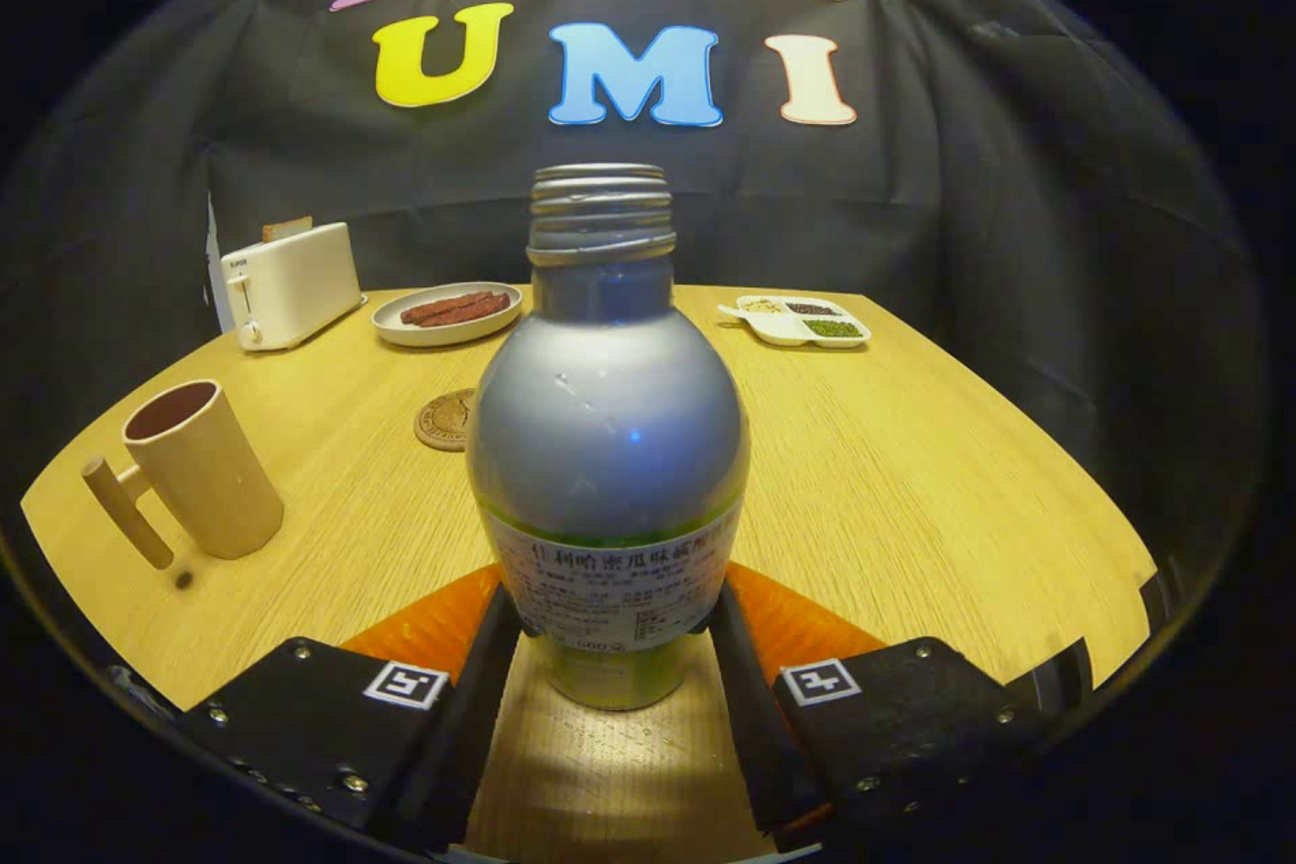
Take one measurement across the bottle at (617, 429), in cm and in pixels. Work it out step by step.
Physical size ≈ 5.6 cm
Edge pixels: (471, 478), (735, 390)
Size in pixels = sqrt((735 - 471)^2 + (478 - 390)^2) = 278 px
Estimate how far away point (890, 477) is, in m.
0.249
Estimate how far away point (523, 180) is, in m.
0.742
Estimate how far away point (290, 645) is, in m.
0.064
